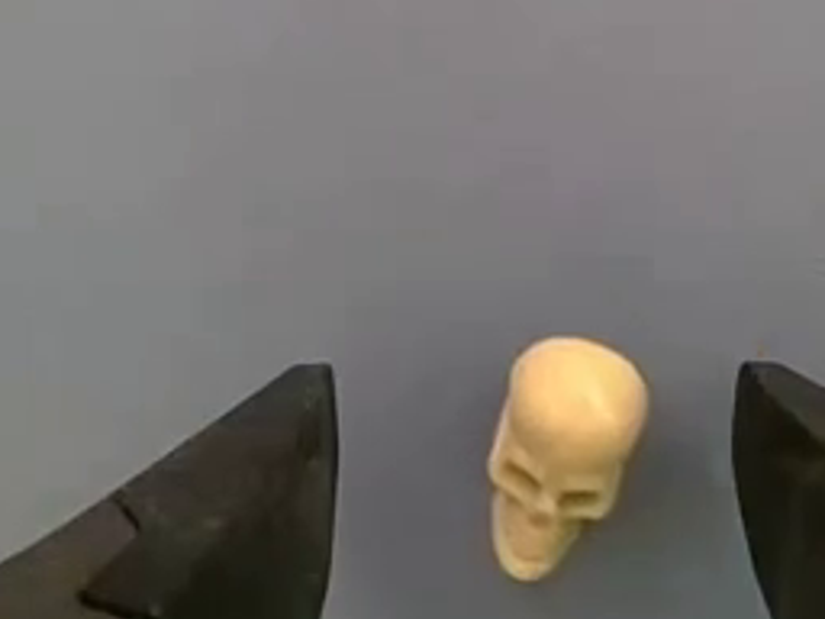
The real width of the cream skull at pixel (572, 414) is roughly 13 mm.
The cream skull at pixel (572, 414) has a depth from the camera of 103 mm.
